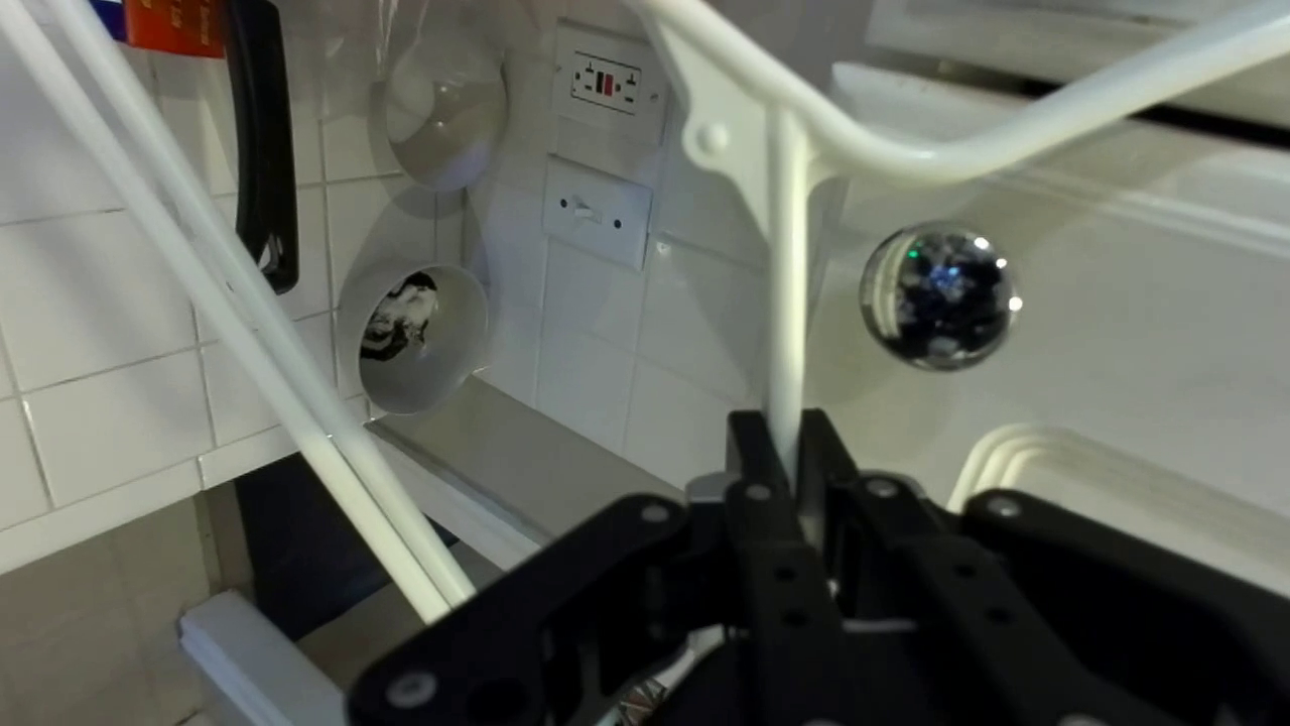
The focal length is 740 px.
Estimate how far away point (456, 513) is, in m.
0.889
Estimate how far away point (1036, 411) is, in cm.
16.1
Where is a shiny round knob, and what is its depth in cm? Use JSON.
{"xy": [938, 293], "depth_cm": 15.1}
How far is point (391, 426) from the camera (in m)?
0.934
